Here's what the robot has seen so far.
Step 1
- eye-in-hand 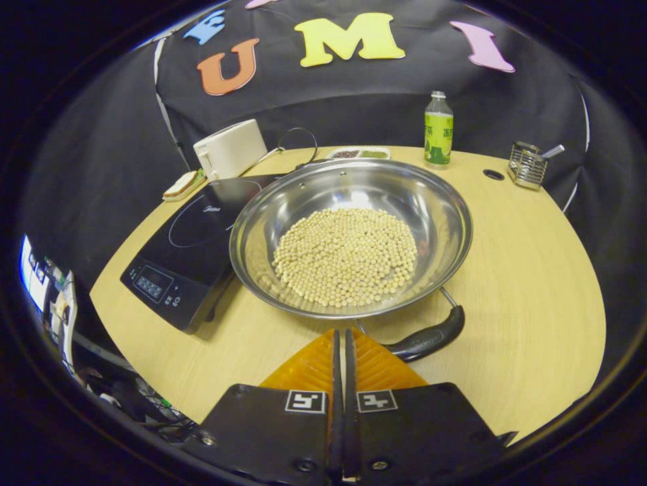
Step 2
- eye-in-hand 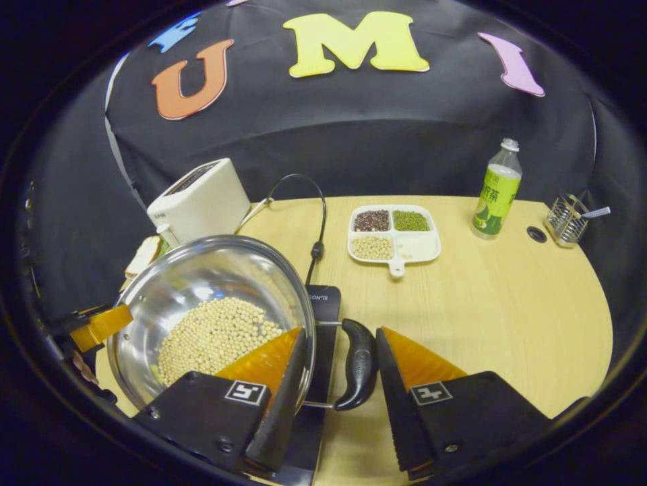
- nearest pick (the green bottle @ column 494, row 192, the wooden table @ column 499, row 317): the wooden table
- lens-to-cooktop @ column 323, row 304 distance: 23.3 centimeters
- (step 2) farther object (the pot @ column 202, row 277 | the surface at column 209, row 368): the pot @ column 202, row 277
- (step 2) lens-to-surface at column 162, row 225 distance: 29.7 centimeters
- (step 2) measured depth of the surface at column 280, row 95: 43.1 centimeters
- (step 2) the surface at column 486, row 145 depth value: 42.2 centimeters
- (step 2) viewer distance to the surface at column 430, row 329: 23.2 centimeters
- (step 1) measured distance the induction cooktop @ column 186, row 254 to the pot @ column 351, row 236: 23.8 centimeters
